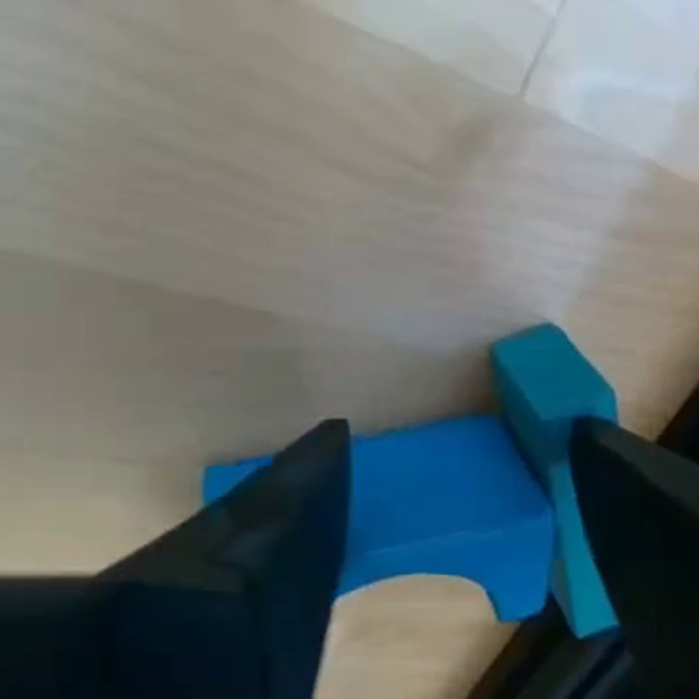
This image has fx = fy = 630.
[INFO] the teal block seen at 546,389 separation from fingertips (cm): 2.0
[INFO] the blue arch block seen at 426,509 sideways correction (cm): 0.5 to the left
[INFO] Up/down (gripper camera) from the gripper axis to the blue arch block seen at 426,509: down
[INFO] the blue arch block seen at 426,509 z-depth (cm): 11.1
